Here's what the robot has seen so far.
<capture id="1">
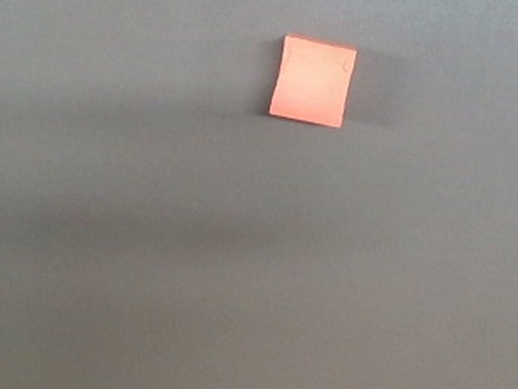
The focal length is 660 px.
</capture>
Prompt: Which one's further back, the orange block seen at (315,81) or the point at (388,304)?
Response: point at (388,304)

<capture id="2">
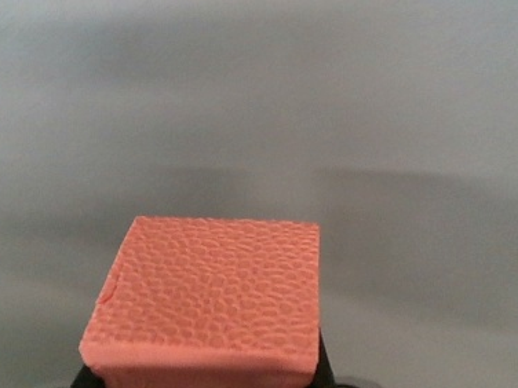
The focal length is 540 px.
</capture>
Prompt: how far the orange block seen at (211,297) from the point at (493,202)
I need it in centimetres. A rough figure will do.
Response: 17

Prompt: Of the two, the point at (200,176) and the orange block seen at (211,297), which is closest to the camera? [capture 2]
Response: orange block seen at (211,297)

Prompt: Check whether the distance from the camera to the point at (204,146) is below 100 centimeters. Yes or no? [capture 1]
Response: yes

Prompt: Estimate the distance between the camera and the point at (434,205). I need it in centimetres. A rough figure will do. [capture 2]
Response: 25

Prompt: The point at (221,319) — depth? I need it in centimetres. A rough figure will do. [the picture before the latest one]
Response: 65

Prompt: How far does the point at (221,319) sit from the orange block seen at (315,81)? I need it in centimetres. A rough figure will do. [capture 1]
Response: 26

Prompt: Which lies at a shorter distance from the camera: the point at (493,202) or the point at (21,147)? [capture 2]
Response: point at (493,202)

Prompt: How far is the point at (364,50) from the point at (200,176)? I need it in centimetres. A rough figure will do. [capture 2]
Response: 10

